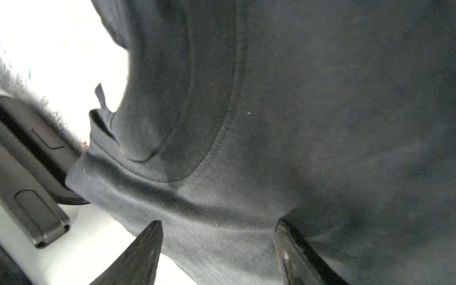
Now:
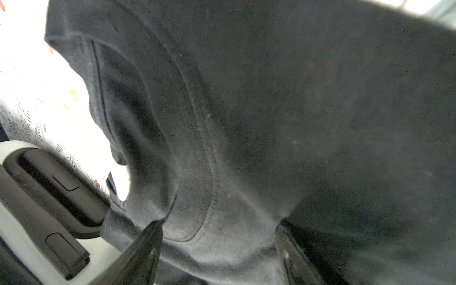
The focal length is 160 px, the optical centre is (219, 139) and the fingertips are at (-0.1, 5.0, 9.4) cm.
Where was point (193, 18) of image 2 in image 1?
out of view
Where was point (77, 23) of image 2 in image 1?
out of view
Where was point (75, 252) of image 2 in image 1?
[52, 215]
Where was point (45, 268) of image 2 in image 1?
[11, 229]
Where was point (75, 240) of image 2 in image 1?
[55, 203]
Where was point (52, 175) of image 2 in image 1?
[31, 128]
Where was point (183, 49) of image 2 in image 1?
out of view
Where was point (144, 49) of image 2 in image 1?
out of view
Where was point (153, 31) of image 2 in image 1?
out of view
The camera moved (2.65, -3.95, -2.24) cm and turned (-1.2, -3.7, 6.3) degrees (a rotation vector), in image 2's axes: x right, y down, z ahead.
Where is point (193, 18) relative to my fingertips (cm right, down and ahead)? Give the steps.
In image 1: out of view, so can't triangulate
Depth by eye ≈ 7.7 cm
Right of the camera ≈ -1.3 cm
Down from the camera ≈ -5.4 cm
From the fingertips = (right, down, depth) − fingertips = (-1.3, -5.4, 7.7) − (-0.1, 5.0, 9.4) = (-1.2, -10.4, -1.7) cm
If I closed now, would that point be between the fingertips? no
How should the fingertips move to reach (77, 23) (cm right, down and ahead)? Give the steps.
In image 1: out of view, so can't triangulate
Depth by eye ≈ 9.3 cm
Right of the camera ≈ -8.3 cm
Down from the camera ≈ -6.3 cm
From the fingertips = (right, down, depth) − fingertips = (-8.3, -6.3, 9.3) − (-0.1, 5.0, 9.4) = (-8.2, -11.3, -0.1) cm
If I closed now, would that point be between the fingertips? no
